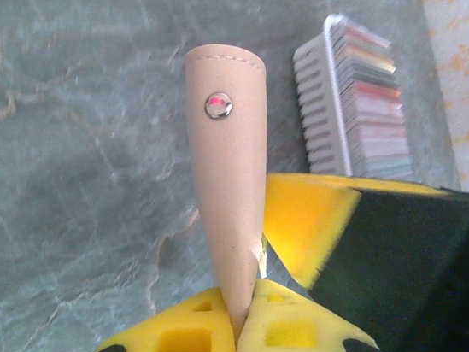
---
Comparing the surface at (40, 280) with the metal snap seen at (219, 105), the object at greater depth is the surface at (40, 280).
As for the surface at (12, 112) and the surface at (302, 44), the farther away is the surface at (302, 44).
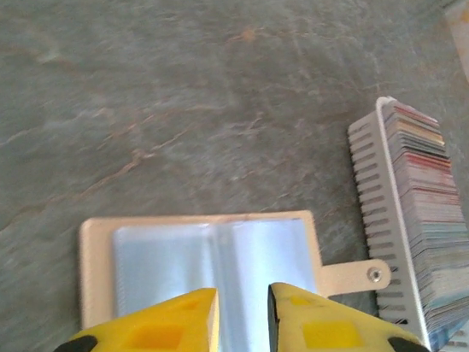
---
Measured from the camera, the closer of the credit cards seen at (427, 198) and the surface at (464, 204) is the credit cards seen at (427, 198).
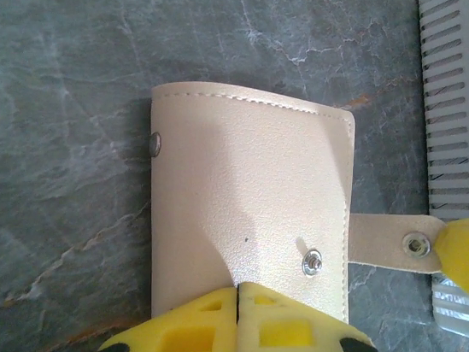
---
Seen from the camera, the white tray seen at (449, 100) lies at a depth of 8.5 inches.
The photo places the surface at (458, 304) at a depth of 8.1 inches.
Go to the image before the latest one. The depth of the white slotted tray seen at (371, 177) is 11.4 inches.
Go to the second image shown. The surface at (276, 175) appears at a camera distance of 9.8 inches.
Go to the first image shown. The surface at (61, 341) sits 5.5 inches from the camera.
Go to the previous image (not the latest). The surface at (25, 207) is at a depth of 5.9 inches.
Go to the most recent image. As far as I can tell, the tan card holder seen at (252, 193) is 3.7 inches from the camera.
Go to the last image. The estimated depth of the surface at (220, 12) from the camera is 4.6 inches.
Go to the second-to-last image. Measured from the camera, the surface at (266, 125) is 10.2 inches away.
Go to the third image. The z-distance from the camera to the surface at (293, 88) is 5.6 inches.
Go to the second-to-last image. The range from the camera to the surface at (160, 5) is 9.1 inches.
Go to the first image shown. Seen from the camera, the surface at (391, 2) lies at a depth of 19.0 inches.
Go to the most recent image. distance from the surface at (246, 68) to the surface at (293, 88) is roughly 1.1 inches
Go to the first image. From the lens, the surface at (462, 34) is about 24.0 inches away.
